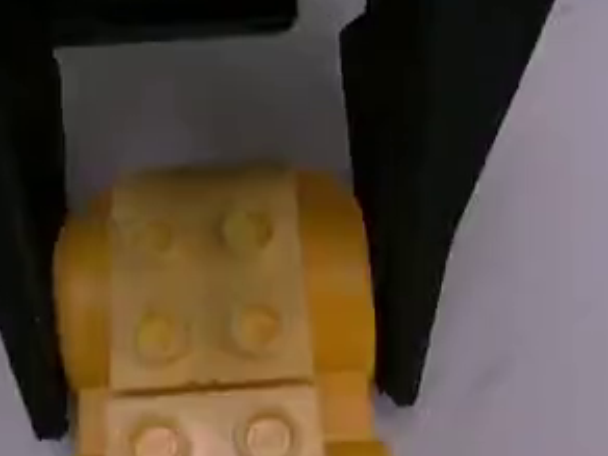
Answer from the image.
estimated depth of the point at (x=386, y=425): 164 mm.
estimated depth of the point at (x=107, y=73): 200 mm.
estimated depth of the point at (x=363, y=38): 150 mm.
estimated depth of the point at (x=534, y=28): 120 mm.
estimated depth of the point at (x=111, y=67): 201 mm.
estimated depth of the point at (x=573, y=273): 181 mm.
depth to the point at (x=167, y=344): 125 mm.
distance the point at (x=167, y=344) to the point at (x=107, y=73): 98 mm.
